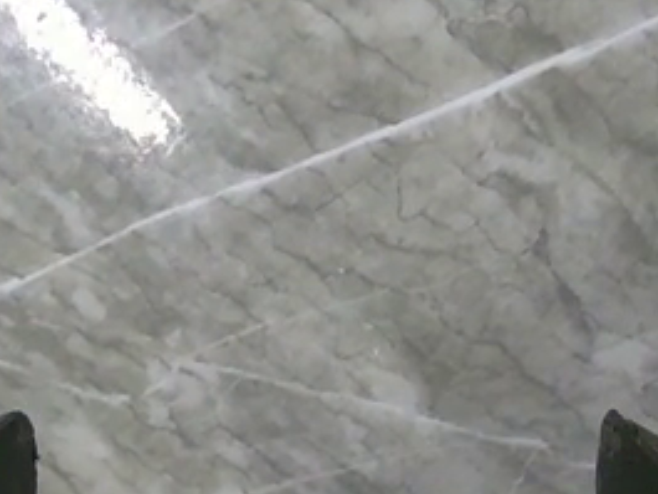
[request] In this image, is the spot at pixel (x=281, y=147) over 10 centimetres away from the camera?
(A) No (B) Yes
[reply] B
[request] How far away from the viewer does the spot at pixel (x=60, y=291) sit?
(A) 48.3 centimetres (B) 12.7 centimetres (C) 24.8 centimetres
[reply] C
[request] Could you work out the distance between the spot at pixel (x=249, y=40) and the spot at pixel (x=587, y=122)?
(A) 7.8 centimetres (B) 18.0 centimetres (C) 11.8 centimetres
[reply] A
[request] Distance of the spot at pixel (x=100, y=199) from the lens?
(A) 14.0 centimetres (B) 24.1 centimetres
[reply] B
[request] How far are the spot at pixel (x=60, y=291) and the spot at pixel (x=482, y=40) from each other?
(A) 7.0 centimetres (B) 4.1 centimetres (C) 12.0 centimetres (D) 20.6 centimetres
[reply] C
